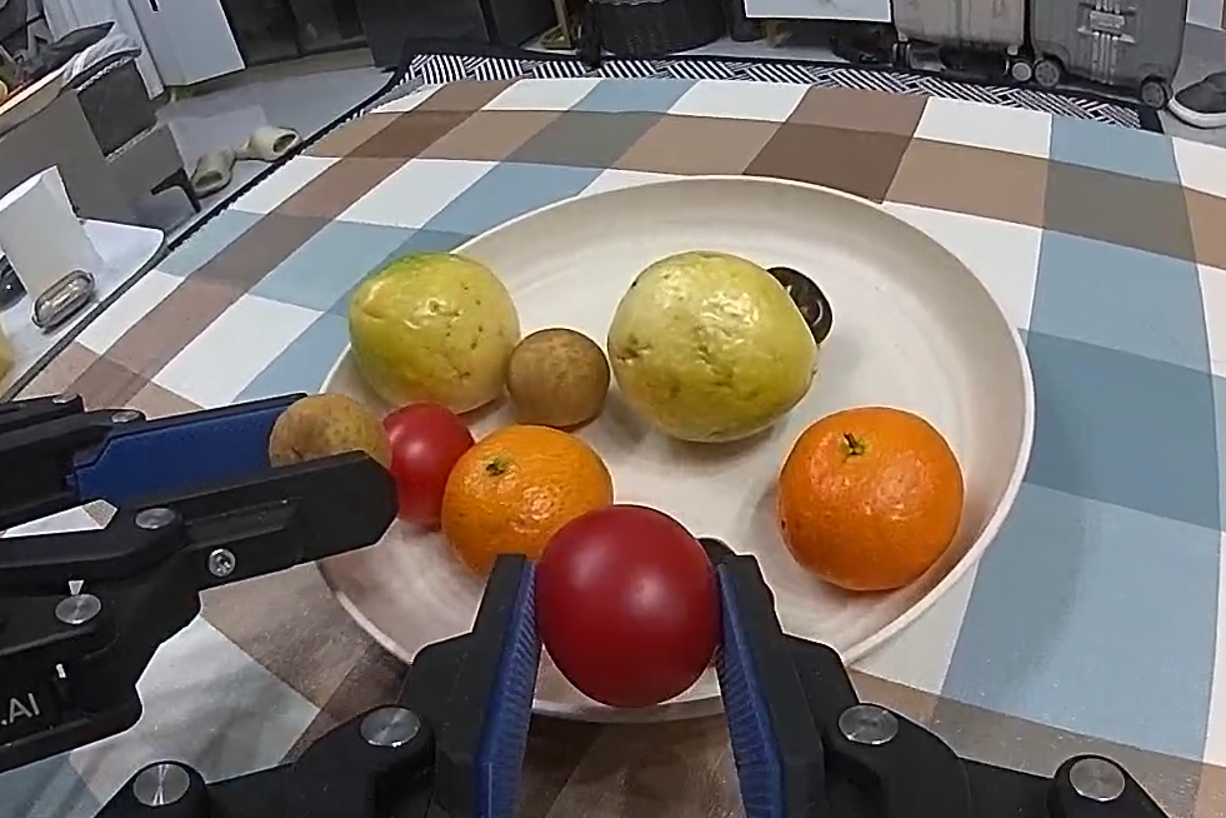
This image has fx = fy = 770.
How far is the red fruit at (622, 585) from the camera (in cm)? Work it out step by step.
Real size: about 3.3 cm
Endpoints: (603, 509), (652, 705)
Apparent size = sqrt((652 - 603)^2 + (705 - 509)^2) = 202 px
Distance from the camera = focal length * real size / apparent size = 770 * 3.3 / 202 = 12.6 cm
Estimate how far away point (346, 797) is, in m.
0.066
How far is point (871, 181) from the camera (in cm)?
31.6
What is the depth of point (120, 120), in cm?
147.3
